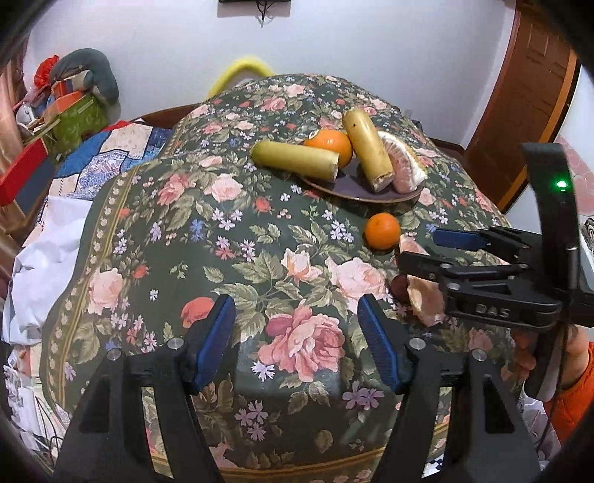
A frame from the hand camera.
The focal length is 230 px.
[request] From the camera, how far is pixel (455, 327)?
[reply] about 16.2 centimetres
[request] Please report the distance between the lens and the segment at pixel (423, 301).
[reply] about 14.9 centimetres
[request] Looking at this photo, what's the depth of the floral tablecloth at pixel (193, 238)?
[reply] about 19.0 centimetres
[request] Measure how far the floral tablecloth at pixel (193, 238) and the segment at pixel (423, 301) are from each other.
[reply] about 19.9 centimetres
